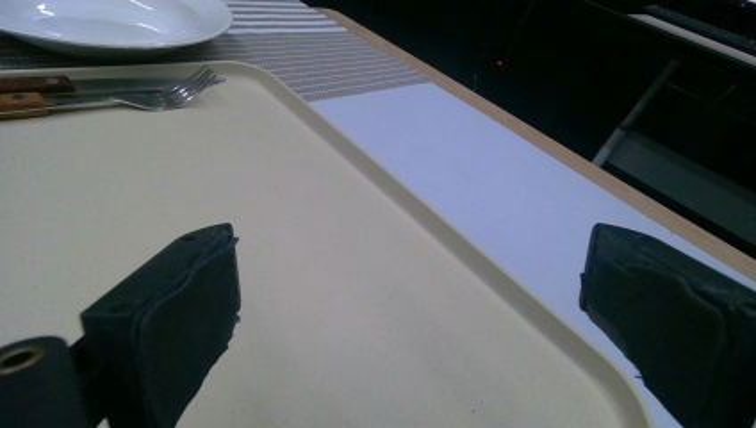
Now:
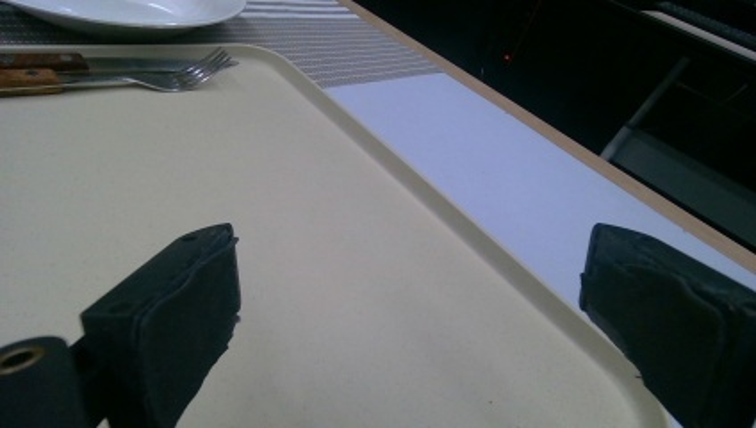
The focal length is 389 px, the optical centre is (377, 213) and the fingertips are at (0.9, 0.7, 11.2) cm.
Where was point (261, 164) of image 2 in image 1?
[246, 179]
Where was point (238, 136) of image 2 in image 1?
[223, 152]
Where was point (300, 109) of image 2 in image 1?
[286, 123]
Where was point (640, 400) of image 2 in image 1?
[624, 405]
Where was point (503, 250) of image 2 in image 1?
[488, 259]
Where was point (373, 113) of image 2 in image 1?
[359, 125]
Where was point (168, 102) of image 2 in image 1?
[154, 121]
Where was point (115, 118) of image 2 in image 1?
[100, 139]
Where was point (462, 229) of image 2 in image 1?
[448, 238]
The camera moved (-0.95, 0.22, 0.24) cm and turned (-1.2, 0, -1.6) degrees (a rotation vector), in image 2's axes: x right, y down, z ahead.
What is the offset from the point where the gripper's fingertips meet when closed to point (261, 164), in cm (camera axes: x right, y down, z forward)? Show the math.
Same point in image 1: (246, 179)
Lens distortion: small
Corrected for the turn = (246, 179) rotated by (1.2, 0, 1.6) degrees = (247, 167)
Parallax in x = 247 − 261 = -14 px
Pixels from centre = 247 − 377 = -130 px
Depth = (focal length × move right − pixels from centre × move ahead) ÷ parallax = (389 × (-0.95) − (-130) × 0.24) ÷ (-14) = (-369.55 − (-31.2)) ÷ (-14) = -338.35 ÷ (-14) = 24.2 cm
Right of the camera = (x − centre x) × depth ÷ focal length = (261 − 377) × 24.2 ÷ 389 = -7.2 cm
Down from the camera = (y − centre y) × depth ÷ focal length = (164 − 213) × 24.2 ÷ 389 = -3.0 cm
Offset = (right, down, depth) − fingertips = (-7.2, -3.0, 24.2) − (0.9, 0.7, 11.2) = (-8.1, -3.7, 13.0) cm
Would closing now pinch that exact spot? no
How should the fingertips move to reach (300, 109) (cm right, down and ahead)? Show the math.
Same point in image 1: (286, 123)
Lens distortion: small
Corrected for the turn = (286, 123) rotated by (1.2, 0, 1.6) degrees = (288, 112)
Parallax in x = 288 − 300 = -12 px
Pixels from centre = 288 − 377 = -89 px
Depth = (focal length × move right − pixels from centre × move ahead) ÷ parallax = (389 × (-0.95) − (-89) × 0.24) ÷ (-12) = (-369.55 − (-21.36)) ÷ (-12) = -348.19 ÷ (-12) = 29.0 cm
Right of the camera = (x − centre x) × depth ÷ focal length = (300 − 377) × 29.0 ÷ 389 = -5.7 cm
Down from the camera = (y − centre y) × depth ÷ focal length = (109 − 213) × 29.0 ÷ 389 = -7.8 cm
Offset = (right, down, depth) − fingertips = (-5.7, -7.8, 29.0) − (0.9, 0.7, 11.2) = (-6.6, -8.5, 17.8) cm
Would closing now pinch that exact spot? no
